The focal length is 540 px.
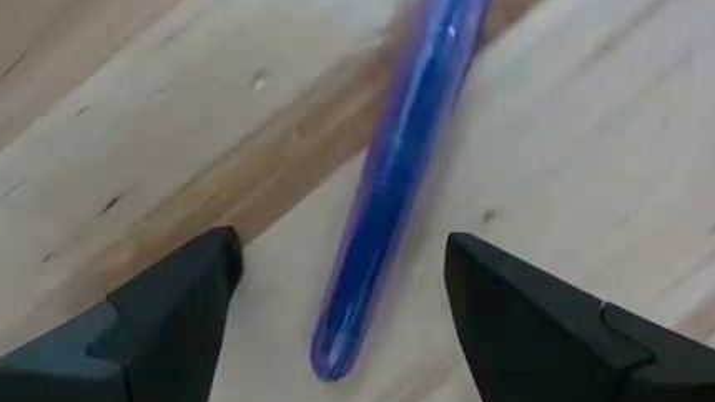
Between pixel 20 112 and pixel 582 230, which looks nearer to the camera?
pixel 20 112

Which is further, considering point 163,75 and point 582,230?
point 582,230

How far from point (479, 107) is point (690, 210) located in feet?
0.170

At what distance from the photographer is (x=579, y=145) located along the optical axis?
0.103m

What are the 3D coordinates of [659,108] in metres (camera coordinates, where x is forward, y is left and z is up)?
(0.104, -0.055, 0.017)

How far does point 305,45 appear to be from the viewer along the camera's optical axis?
0.084 meters

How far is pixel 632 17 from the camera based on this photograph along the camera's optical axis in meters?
0.097

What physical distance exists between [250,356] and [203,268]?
0.025m

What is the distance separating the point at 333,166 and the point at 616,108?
53mm

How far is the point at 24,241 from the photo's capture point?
8.2 centimetres

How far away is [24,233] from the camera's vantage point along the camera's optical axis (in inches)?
3.23

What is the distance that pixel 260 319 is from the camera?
3.87 inches

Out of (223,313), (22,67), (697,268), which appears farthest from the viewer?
(697,268)

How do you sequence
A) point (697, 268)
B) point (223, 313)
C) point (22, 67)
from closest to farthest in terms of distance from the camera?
1. point (22, 67)
2. point (223, 313)
3. point (697, 268)

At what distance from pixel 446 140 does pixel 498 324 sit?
0.103 feet

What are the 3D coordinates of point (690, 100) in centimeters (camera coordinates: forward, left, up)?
(10.5, -6.1, 1.9)

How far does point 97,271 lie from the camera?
0.287 ft

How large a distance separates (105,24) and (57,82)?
0.038 ft

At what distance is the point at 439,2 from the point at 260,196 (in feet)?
0.140

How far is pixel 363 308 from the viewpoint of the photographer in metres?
0.098

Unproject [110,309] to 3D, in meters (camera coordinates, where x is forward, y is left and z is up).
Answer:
(0.068, 0.032, -0.014)

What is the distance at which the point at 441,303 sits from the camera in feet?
0.352
